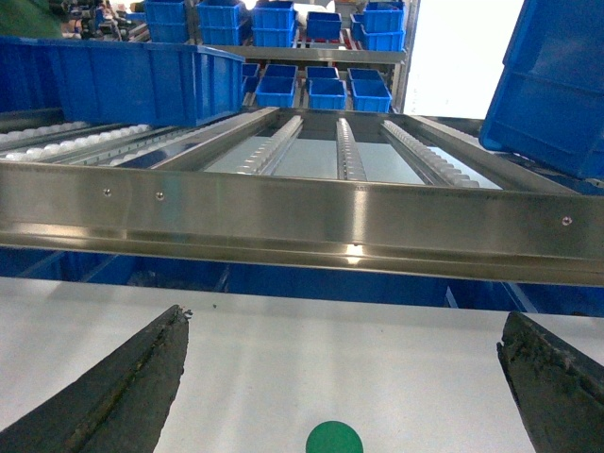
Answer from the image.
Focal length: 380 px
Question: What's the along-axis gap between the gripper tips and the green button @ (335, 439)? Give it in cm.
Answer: Roughly 7.0 cm.

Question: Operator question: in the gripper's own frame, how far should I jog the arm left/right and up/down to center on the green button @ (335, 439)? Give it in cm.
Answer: Right: 0.7 cm, down: 17.0 cm.

